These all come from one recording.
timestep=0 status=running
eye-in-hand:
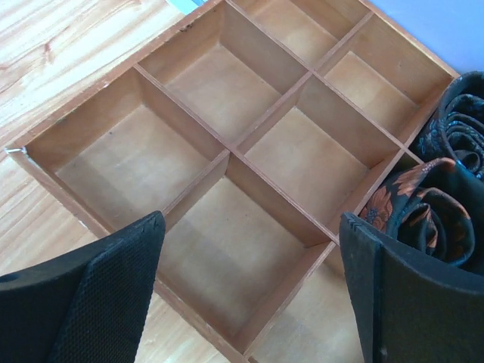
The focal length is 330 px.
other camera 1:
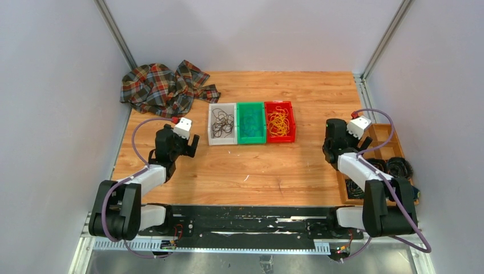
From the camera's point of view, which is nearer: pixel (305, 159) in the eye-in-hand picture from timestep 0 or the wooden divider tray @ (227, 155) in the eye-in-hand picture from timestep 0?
wooden divider tray @ (227, 155) in the eye-in-hand picture from timestep 0
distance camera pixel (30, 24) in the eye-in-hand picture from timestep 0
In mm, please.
263
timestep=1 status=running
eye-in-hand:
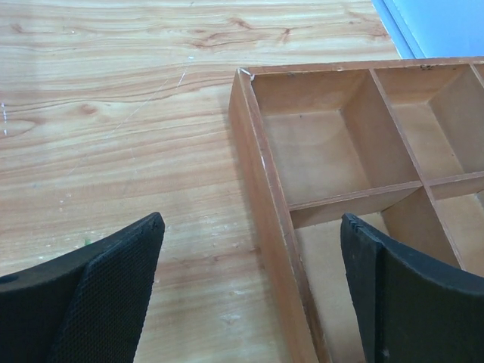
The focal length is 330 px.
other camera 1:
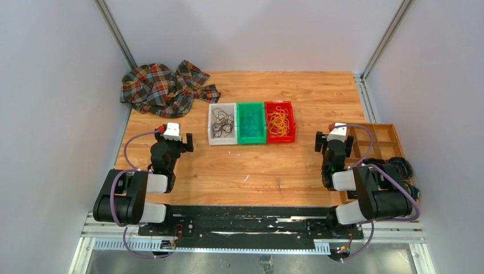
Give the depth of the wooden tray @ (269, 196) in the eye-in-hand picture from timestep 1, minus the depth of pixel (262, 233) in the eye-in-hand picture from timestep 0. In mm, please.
-69
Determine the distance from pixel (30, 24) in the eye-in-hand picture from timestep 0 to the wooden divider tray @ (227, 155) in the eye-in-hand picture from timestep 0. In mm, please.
199
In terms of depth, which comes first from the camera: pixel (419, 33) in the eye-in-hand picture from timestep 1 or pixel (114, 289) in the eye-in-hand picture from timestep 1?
pixel (114, 289) in the eye-in-hand picture from timestep 1
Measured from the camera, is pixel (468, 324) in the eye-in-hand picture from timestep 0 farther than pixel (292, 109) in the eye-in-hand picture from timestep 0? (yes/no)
no
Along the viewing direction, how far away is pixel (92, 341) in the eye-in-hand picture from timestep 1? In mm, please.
92
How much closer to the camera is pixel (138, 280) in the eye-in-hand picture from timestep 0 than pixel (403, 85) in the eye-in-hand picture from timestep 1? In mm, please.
108
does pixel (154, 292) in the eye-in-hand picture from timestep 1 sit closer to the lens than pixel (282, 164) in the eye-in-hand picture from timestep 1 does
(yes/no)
yes
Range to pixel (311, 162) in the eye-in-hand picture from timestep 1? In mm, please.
220
